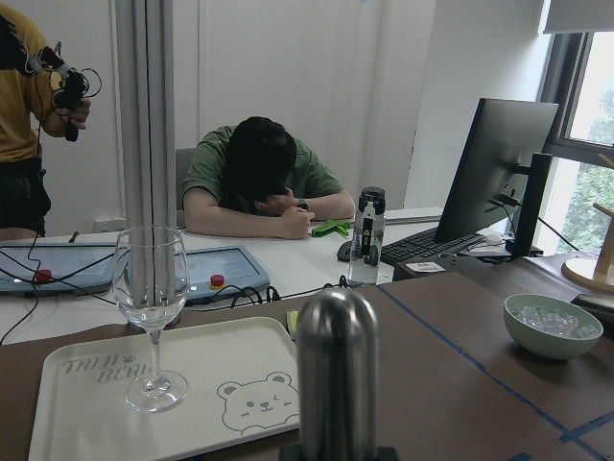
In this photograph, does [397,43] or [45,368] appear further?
[397,43]

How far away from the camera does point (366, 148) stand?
2.61 m

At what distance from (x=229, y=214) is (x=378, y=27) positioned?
5.415ft

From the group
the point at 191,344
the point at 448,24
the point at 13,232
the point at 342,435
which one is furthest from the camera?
the point at 448,24

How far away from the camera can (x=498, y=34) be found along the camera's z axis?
2.34 metres

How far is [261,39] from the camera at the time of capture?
2491 millimetres

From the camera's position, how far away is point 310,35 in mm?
2588

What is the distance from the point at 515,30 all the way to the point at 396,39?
0.66 m

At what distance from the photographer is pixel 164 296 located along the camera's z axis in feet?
1.49

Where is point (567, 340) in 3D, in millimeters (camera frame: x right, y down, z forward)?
(350, 145, 600)

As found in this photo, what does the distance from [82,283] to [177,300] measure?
0.56 meters

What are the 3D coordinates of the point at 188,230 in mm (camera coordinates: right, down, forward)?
(-354, -9, 1328)

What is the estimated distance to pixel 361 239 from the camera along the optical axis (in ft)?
3.29

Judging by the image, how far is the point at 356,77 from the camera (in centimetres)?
257.9

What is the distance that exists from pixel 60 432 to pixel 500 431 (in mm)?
471

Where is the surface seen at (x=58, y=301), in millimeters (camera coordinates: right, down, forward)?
(-497, 135, 888)

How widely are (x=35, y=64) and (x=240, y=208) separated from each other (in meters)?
0.63

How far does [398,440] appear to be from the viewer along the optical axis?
48.0cm

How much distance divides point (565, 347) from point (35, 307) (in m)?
0.89

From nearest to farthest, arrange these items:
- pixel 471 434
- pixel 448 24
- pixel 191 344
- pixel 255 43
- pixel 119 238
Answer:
pixel 119 238 < pixel 471 434 < pixel 191 344 < pixel 448 24 < pixel 255 43

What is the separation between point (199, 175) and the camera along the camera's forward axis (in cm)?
136.9

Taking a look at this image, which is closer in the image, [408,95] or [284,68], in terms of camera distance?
[408,95]

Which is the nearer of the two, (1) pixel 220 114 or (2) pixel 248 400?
(2) pixel 248 400
